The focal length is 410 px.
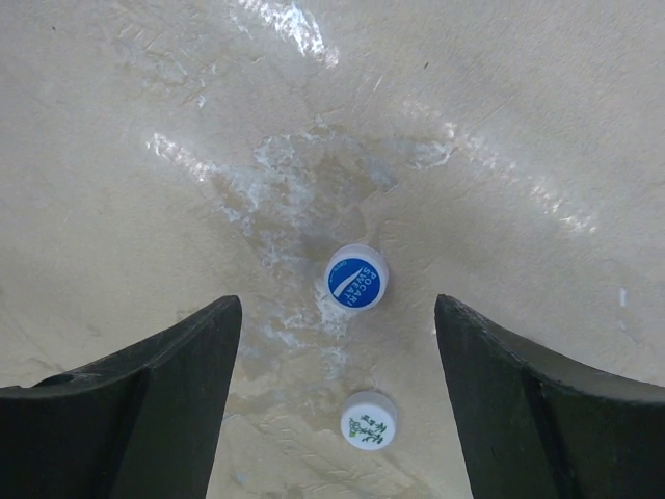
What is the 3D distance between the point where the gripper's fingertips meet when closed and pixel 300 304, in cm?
6.9

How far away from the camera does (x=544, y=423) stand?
0.225ft

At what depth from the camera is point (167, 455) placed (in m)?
0.086

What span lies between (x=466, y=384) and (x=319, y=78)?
0.145 m

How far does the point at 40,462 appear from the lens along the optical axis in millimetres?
54

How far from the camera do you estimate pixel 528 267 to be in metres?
0.193

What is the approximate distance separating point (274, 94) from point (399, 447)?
0.197 metres

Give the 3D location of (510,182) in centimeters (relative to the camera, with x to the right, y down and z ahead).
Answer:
(7.7, -3.3, 18.4)

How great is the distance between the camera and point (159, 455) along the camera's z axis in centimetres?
8.2

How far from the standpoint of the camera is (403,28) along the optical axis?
17.5 centimetres

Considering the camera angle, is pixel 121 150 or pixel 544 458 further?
pixel 121 150

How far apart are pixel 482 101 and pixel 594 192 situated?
65 mm

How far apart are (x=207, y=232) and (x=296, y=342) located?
0.075 metres

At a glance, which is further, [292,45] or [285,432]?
[285,432]

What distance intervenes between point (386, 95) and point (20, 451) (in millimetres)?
175

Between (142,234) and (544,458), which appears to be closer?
(544,458)

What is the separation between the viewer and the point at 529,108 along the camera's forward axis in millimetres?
176

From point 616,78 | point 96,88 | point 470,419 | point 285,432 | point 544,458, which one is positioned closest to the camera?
point 544,458

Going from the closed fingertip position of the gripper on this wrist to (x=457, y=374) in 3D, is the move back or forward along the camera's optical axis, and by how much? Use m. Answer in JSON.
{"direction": "back", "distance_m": 0.031}

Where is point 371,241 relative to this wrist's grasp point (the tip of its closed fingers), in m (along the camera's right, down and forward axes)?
(0.016, -0.025, 0.052)

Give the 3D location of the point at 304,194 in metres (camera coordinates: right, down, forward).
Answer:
(-0.017, -0.030, 0.200)

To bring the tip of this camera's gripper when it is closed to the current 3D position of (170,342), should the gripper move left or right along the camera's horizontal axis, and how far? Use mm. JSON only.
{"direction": "left", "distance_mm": 39}

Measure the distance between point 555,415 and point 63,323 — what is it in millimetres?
267

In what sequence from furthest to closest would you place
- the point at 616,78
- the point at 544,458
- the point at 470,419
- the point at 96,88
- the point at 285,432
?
the point at 285,432 > the point at 96,88 > the point at 616,78 > the point at 470,419 > the point at 544,458

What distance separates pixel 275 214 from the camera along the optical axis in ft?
0.672

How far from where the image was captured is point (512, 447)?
0.265 ft

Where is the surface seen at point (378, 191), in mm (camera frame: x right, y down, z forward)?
(18, -30, 195)
